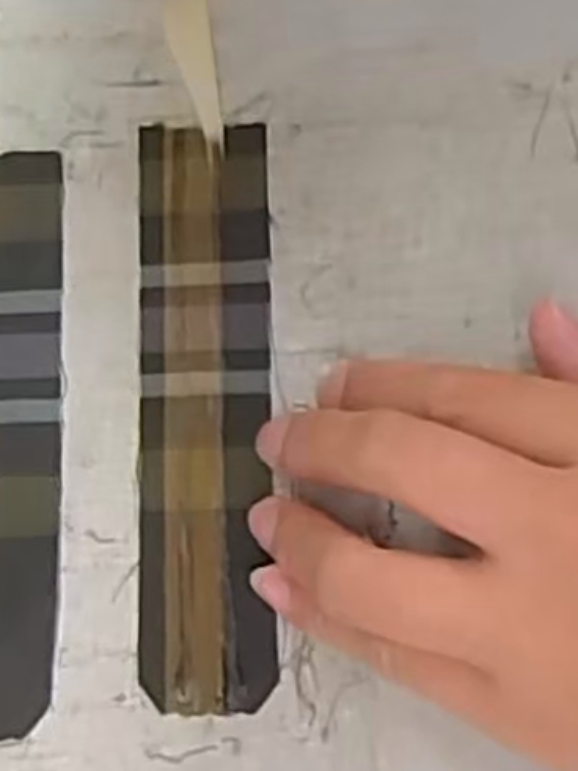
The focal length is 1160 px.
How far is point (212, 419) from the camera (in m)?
0.28
